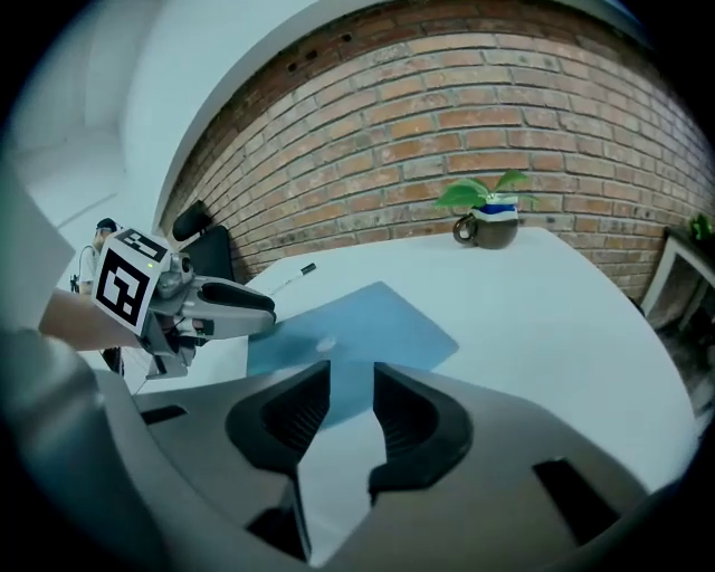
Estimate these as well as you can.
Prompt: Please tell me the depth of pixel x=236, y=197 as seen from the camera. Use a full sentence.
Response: Pixel x=236, y=197 lies at roughly 0.660m from the camera.

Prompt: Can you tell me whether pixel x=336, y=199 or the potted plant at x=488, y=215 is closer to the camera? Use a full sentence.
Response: Comparing pixel x=336, y=199 with the potted plant at x=488, y=215, the nearer to the camera is the potted plant at x=488, y=215.

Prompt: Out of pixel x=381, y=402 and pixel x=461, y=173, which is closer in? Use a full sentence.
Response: Looking at pixel x=381, y=402 and pixel x=461, y=173, what sits nearer the lens is pixel x=381, y=402.

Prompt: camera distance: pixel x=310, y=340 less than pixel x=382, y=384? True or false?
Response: false

